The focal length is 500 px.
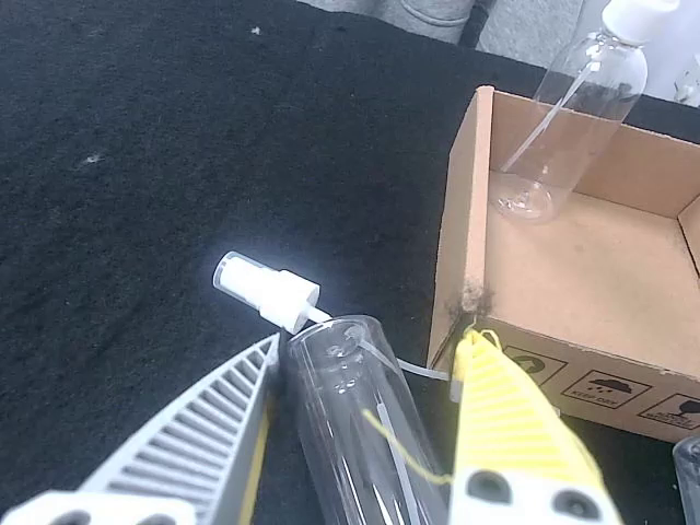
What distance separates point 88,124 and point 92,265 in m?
0.104

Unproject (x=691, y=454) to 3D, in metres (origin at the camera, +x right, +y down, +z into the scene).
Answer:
(0.134, 0.074, 0.186)

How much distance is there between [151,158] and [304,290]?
135 millimetres

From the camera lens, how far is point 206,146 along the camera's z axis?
0.293 meters

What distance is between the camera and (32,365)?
20.0cm

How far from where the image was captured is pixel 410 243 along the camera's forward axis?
0.268 m

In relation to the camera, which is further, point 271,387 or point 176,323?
point 176,323

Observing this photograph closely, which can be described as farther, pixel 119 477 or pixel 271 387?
pixel 271 387

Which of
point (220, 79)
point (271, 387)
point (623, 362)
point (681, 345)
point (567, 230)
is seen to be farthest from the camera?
point (220, 79)

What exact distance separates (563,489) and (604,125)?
0.713 ft

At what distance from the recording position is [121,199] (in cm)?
25.9

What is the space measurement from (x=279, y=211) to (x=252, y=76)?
12.7 cm

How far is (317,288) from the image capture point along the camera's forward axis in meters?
0.215

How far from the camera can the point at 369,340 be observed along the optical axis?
17.7 cm

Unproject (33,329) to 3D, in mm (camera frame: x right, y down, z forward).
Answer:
(-128, 31, 209)

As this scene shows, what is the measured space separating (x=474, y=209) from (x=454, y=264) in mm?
25

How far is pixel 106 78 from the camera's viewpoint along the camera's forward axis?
319 millimetres

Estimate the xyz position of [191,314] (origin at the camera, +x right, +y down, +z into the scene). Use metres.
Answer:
(-0.065, 0.026, 0.224)

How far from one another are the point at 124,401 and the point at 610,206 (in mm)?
291

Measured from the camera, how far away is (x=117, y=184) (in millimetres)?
265

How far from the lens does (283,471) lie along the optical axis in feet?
0.621

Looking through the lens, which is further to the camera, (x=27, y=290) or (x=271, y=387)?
(x=27, y=290)

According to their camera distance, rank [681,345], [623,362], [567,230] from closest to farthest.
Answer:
[623,362]
[681,345]
[567,230]
